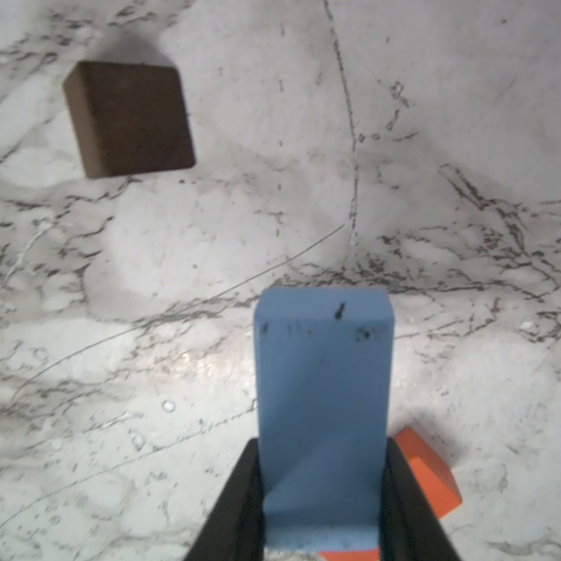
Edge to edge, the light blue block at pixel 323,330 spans 2.8 cm.
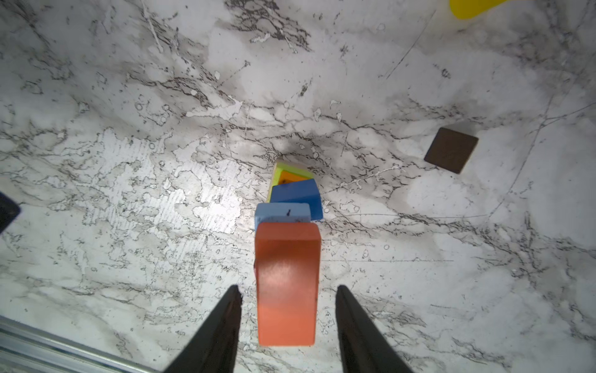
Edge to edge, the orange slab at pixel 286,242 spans 2.9 cm.
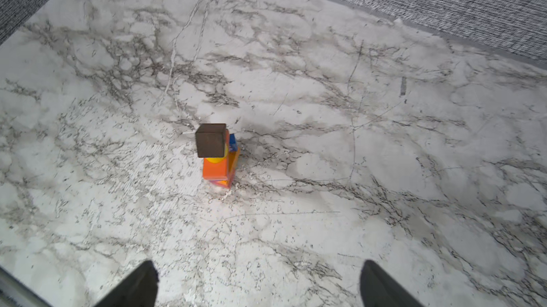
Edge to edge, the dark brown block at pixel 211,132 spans 3.2 cm.
